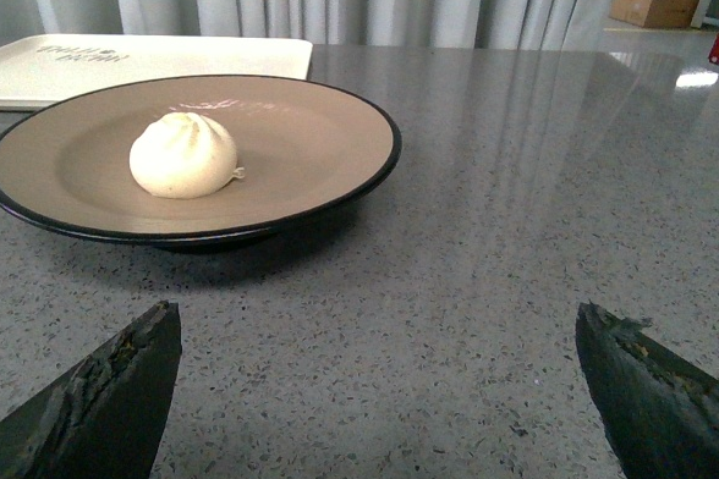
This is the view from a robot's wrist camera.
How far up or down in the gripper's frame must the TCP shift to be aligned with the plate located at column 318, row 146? down: 5.3 centimeters
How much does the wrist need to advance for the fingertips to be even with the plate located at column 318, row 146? around 21.5 centimeters
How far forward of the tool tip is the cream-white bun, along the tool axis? around 15.3 centimeters
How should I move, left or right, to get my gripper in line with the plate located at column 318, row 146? left
